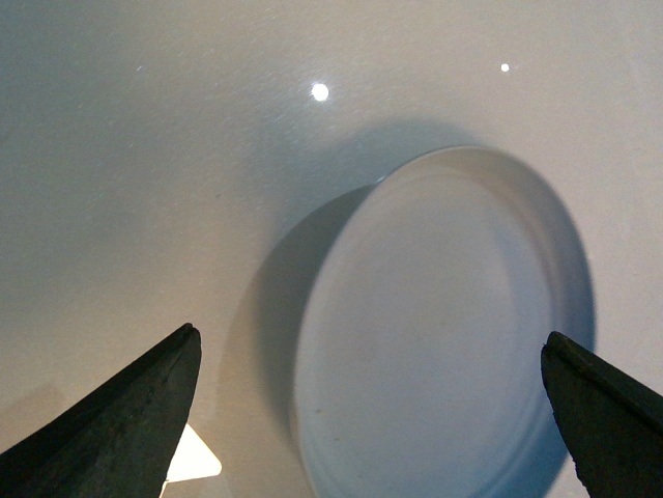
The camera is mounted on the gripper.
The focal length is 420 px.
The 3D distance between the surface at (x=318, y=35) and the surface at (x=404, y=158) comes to 6.9 cm.
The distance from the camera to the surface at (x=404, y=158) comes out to 20.5 cm.
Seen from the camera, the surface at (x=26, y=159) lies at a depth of 13.3 cm.
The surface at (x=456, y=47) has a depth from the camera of 22.6 cm.
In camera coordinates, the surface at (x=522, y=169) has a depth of 23.1 cm.
